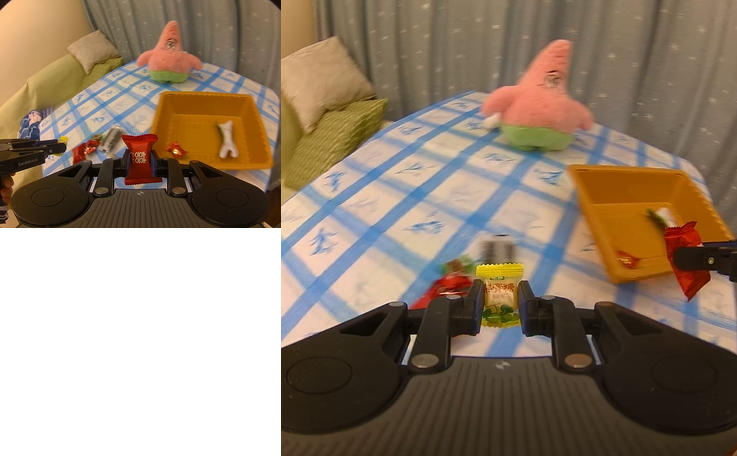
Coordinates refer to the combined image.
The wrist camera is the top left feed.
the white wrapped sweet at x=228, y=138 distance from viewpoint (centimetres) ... 25.5
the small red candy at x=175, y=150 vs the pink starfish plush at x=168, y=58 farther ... pink starfish plush
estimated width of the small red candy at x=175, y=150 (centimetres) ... 2.5
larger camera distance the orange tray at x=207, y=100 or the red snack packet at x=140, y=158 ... orange tray
